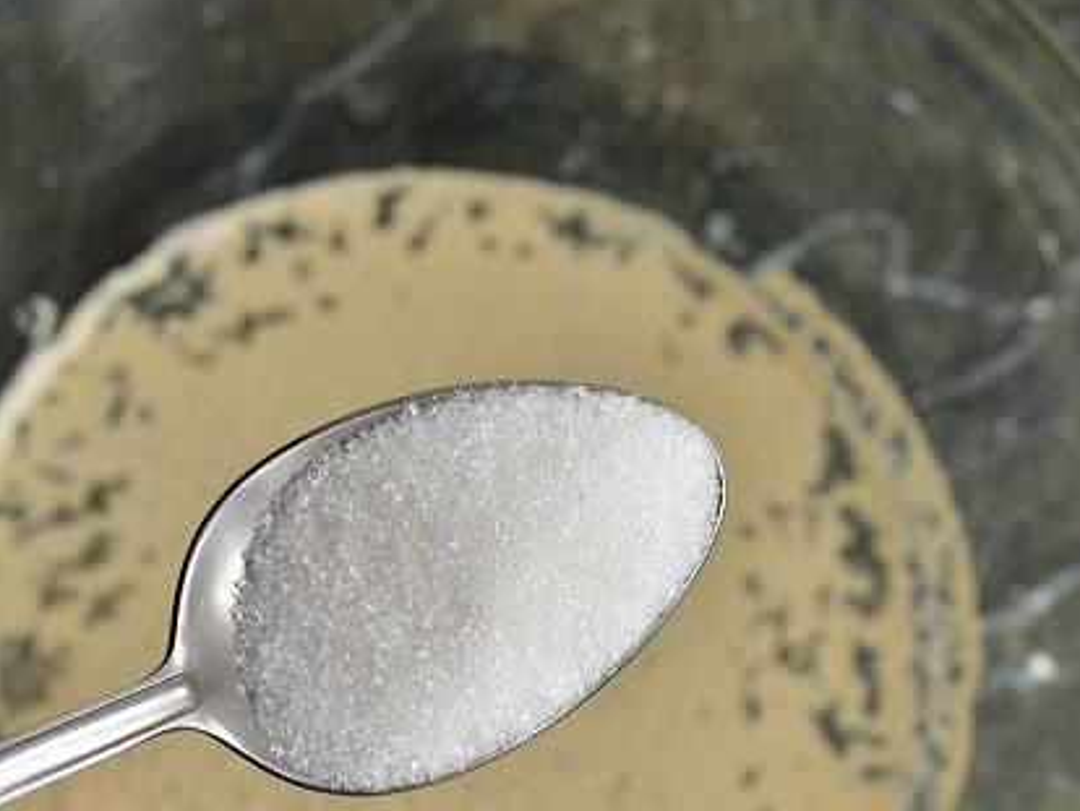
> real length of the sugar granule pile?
around 51 millimeters
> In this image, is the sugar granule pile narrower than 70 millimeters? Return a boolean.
true
